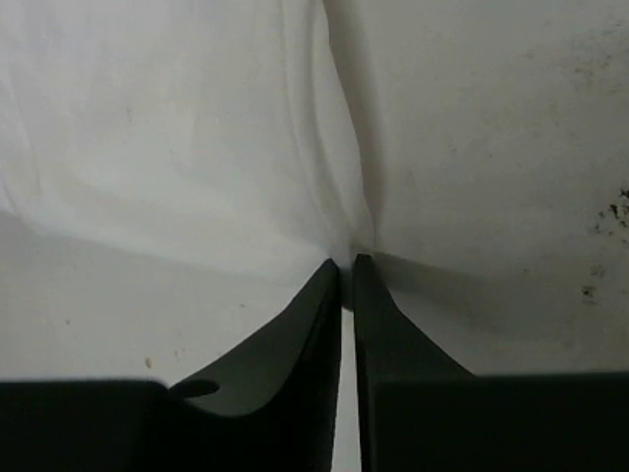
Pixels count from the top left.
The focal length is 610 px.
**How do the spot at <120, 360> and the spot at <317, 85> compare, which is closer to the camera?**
spot at <317, 85>

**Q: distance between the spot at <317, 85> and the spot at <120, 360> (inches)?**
6.8

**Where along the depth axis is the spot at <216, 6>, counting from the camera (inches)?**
6.3

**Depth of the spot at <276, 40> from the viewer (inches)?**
5.8

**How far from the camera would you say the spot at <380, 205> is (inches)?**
5.6

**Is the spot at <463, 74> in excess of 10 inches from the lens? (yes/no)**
No

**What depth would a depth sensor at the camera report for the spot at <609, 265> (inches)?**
4.2

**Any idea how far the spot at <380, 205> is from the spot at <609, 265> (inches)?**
2.1

